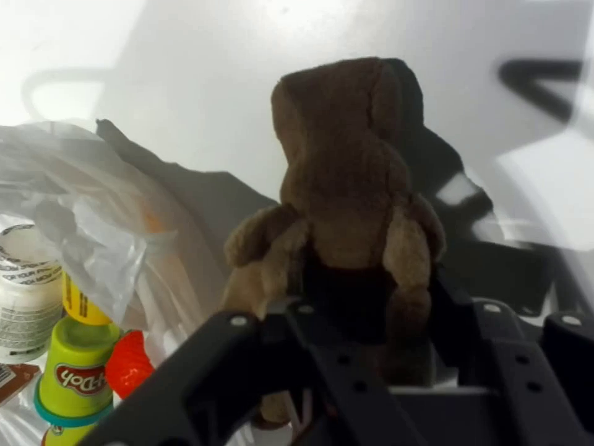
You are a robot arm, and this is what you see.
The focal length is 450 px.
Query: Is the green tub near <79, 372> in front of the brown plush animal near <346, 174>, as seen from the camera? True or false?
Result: false
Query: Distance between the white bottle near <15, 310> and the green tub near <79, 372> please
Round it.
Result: around 5 cm
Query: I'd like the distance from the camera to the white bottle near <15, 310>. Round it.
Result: around 26 cm
